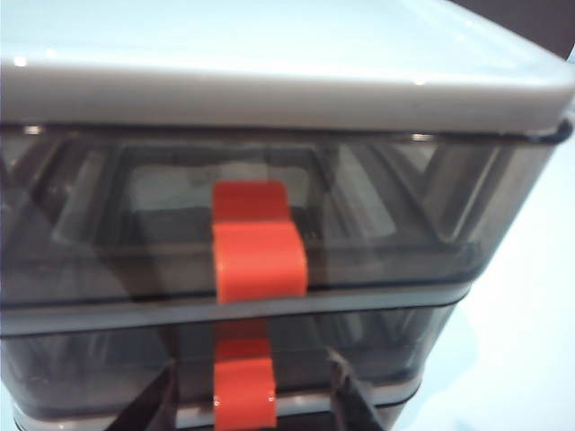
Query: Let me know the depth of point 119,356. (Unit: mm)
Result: The camera is 117mm from point 119,356.
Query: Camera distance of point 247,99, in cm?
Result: Close to 8.0cm.
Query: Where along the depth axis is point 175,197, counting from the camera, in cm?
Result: 8.9cm or so.
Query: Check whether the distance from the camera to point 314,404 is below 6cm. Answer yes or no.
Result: no
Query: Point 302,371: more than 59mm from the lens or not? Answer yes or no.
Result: yes
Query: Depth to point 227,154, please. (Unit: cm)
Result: It's 8.5cm away.
